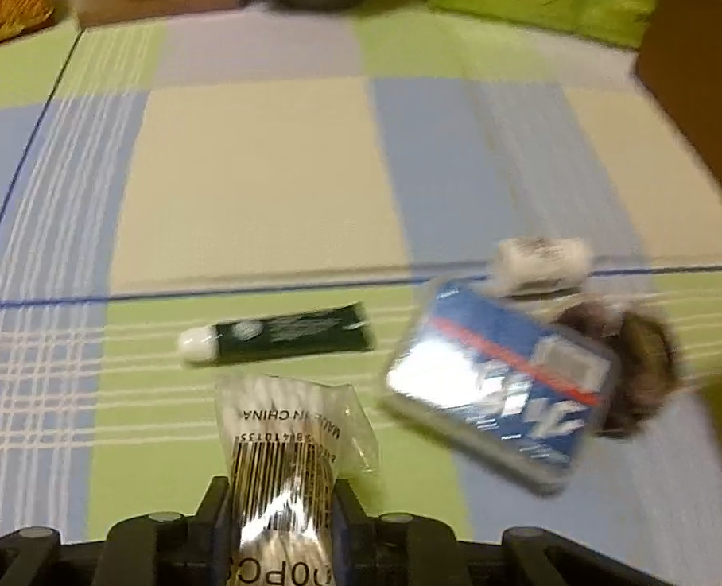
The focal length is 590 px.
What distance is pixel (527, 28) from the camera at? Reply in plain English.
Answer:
Looks like 18.6 inches.
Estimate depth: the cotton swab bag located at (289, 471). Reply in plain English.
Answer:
5.5 inches.
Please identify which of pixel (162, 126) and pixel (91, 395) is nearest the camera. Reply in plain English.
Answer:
Should be pixel (91, 395).
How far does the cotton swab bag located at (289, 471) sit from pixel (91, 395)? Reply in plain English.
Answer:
About 5.4 inches, straight-line.
